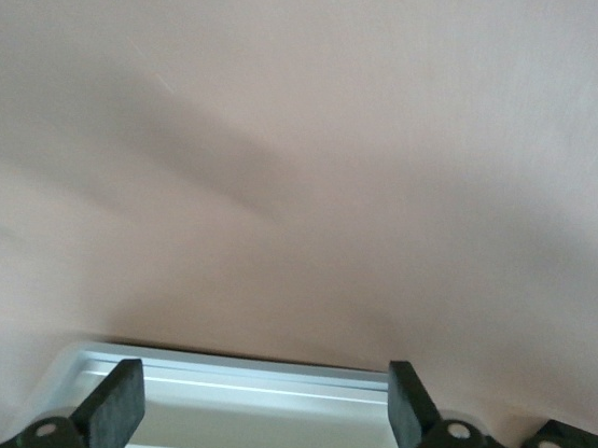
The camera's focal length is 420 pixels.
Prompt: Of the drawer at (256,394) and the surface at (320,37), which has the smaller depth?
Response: The surface at (320,37), I think.

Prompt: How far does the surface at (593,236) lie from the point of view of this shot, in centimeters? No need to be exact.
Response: I'd say 29 centimeters.

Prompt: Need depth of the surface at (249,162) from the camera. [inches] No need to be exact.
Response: Looks like 11 inches.

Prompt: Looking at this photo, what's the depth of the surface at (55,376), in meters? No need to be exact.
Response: Roughly 0.30 meters from the viewpoint.

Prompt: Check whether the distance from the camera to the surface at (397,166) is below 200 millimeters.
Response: no

